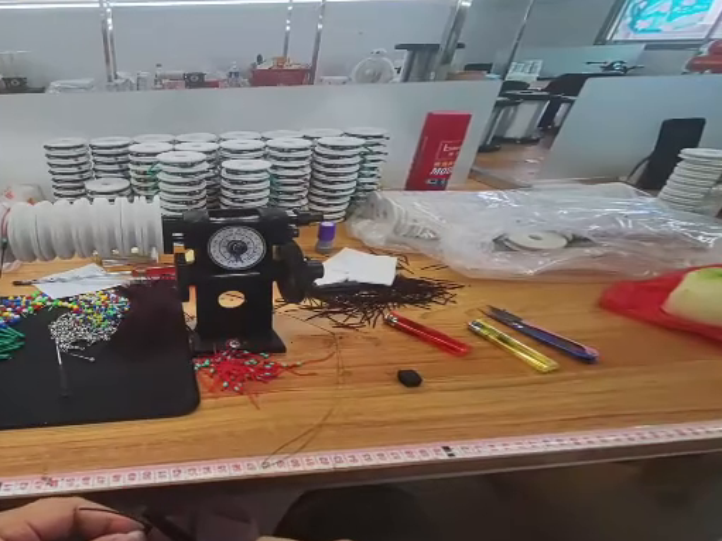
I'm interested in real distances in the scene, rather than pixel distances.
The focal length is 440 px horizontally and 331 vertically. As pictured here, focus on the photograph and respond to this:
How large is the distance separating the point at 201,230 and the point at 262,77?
3.018m

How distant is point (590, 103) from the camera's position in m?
1.071

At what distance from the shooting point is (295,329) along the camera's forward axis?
472 millimetres

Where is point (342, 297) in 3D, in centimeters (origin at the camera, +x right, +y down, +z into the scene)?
(-2.2, 4.1, 54.6)

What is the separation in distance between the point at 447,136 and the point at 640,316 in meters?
0.430

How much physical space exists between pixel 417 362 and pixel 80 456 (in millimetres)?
302

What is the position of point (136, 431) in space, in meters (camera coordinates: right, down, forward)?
(-0.160, 0.164, 0.314)

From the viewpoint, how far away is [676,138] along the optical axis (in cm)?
110.2

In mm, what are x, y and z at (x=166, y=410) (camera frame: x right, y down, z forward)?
(-147, 151, 339)

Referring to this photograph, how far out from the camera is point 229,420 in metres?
0.347

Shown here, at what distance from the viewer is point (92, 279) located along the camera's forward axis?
489 millimetres

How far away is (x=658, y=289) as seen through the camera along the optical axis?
0.669 m

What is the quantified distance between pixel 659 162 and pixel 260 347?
3.358ft

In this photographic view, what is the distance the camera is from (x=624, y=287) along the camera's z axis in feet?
2.171

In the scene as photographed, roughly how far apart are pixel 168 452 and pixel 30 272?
0.361 metres

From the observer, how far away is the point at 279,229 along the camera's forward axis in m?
0.391

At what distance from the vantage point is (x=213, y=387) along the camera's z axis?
37.3 cm
